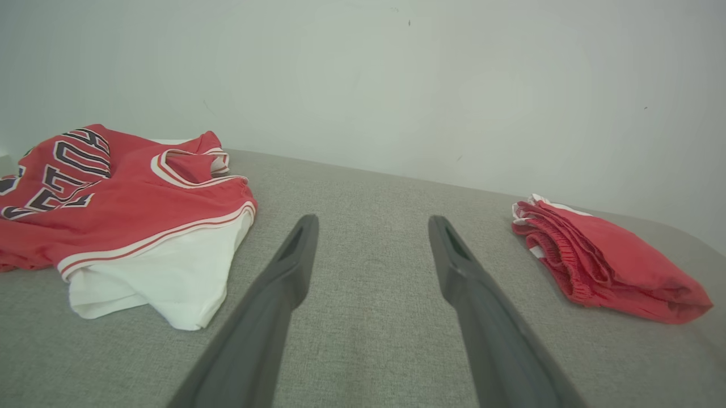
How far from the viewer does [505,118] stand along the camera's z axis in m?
0.594

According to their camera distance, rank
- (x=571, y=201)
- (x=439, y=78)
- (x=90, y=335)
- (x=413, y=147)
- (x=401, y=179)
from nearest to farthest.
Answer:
1. (x=90, y=335)
2. (x=401, y=179)
3. (x=439, y=78)
4. (x=413, y=147)
5. (x=571, y=201)

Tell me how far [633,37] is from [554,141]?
0.790 ft

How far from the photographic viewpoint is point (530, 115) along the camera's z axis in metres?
0.590

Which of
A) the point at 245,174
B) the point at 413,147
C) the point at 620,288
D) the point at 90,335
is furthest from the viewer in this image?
the point at 413,147

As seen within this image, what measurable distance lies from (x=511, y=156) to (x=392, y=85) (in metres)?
0.324

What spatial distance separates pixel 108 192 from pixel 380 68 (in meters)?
0.493

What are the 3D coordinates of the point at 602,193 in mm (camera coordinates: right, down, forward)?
(614, -53, 679)

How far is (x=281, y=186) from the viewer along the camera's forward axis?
1.176 feet

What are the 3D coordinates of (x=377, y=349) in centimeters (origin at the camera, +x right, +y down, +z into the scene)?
(1.0, 9.8, 19.4)

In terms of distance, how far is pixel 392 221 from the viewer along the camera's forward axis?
32.4 cm

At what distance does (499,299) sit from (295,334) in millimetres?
165

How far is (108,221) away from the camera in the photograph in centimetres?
24.1

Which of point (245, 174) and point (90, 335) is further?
point (245, 174)

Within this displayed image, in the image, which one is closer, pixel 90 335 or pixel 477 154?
pixel 90 335

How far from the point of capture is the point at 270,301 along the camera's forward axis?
2.78 inches

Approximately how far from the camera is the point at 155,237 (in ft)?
0.786

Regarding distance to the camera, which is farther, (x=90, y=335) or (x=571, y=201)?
(x=571, y=201)

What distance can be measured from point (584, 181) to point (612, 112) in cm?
16.7

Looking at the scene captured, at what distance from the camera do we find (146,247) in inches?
9.04

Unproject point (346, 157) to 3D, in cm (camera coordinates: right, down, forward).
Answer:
(-4.1, -13.4, 63.8)

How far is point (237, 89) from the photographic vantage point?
1.860ft

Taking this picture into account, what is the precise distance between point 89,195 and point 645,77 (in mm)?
958
